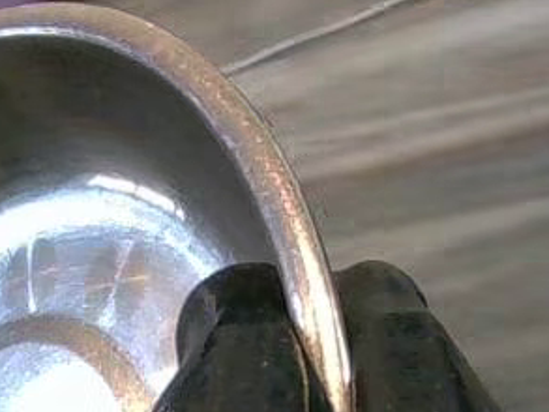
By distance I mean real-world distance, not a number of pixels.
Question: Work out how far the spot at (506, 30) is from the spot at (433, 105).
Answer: 6.2 centimeters.

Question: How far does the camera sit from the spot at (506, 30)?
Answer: 30.4 centimeters.

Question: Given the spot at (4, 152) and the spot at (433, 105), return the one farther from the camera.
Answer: The spot at (433, 105).

